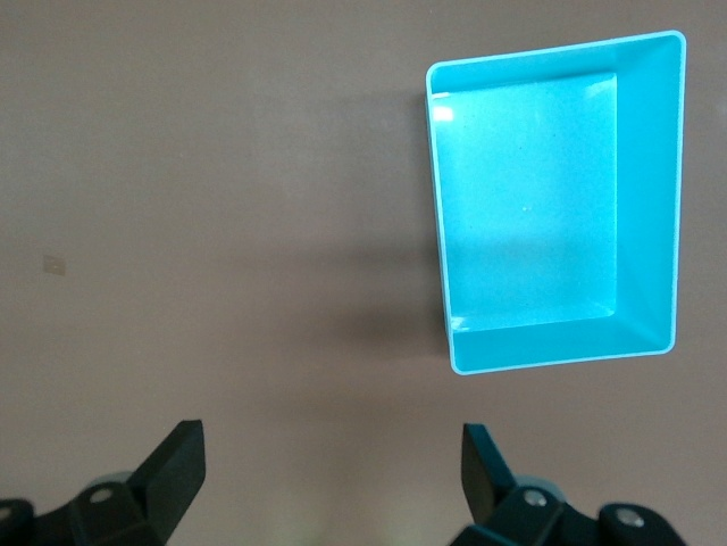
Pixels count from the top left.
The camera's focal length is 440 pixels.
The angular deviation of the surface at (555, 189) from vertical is 90 degrees.
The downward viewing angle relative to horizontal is 77 degrees.
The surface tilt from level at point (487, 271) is 0 degrees.
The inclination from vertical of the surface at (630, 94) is 4 degrees.
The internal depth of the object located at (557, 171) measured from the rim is 3.8 inches.
